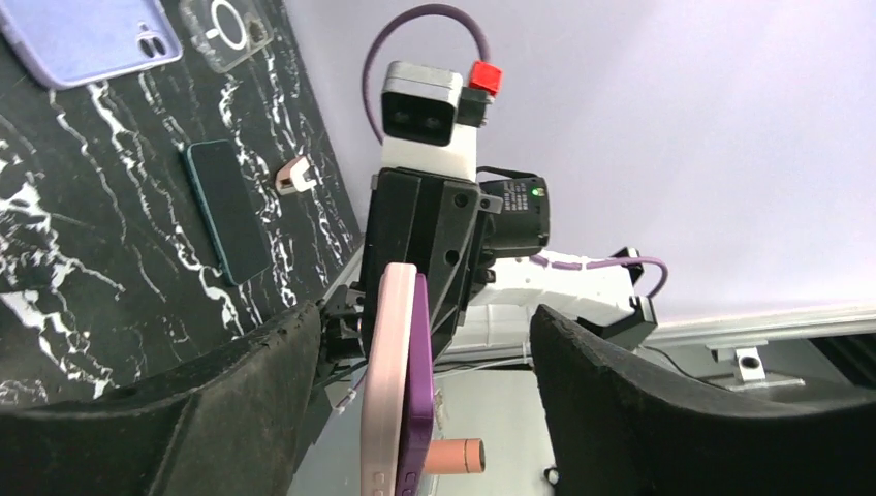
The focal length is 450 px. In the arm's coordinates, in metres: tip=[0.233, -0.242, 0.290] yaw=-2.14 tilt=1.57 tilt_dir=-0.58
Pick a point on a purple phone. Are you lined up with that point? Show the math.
Purple phone: at (417, 403)
Going straight down, the gripper lands at: (413, 307)
Gap right in the picture ≈ 0.002 m
Gap up in the picture ≈ -0.032 m
Picture right, in the arm's axes = (cos(yaw), sin(yaw)) = (cos(-2.14), sin(-2.14)) = (-0.539, -0.842)
Picture up, in the arm's axes = (-sin(yaw), cos(yaw)) = (0.842, -0.539)
Move = gap right * picture right + gap up * picture up = 0.002 * (-0.539, -0.842) + (-0.032) * (0.842, -0.539) = (-0.028, 0.016) m
Target = tip + move = (0.233, -0.242) + (-0.028, 0.016) = (0.205, -0.226) m
Length of the move = sqrt((-0.028)^2 + 0.016^2) = 0.032 m
Lined up (within 0.02 m)? 0.032 >= 0.02, so no
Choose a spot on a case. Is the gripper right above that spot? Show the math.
Case: at (384, 372)
Going straight down, the gripper lands at: (413, 307)
Gap right in the picture ≈ -0.004 m
Gap up in the picture ≈ -0.024 m
Picture right, in the arm's axes = (cos(yaw), sin(yaw)) = (cos(-2.14), sin(-2.14)) = (-0.539, -0.842)
Picture up, in the arm's axes = (-sin(yaw), cos(yaw)) = (0.842, -0.539)
Move = gap right * picture right + gap up * picture up = -0.004 * (-0.539, -0.842) + (-0.024) * (0.842, -0.539) = (-0.018, 0.016) m
Target = tip + move = (0.233, -0.242) + (-0.018, 0.016) = (0.215, -0.226) m
Length of the move = sqrt((-0.018)^2 + 0.016^2) = 0.024 m
Lined up (within 0.02 m)? 0.024 >= 0.02, so no
